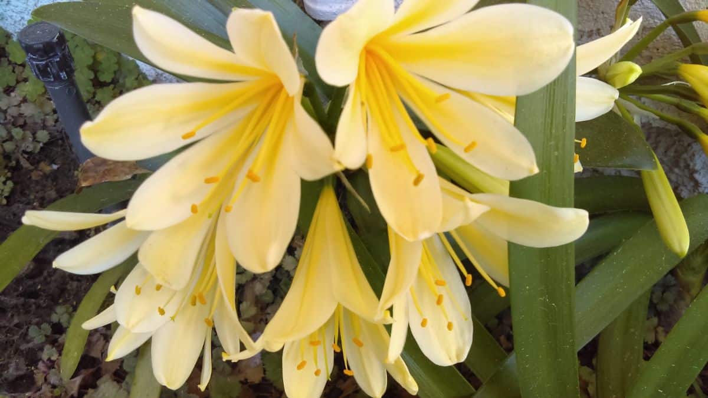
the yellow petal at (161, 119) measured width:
2 cm.
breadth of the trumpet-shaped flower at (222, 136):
6 cm.
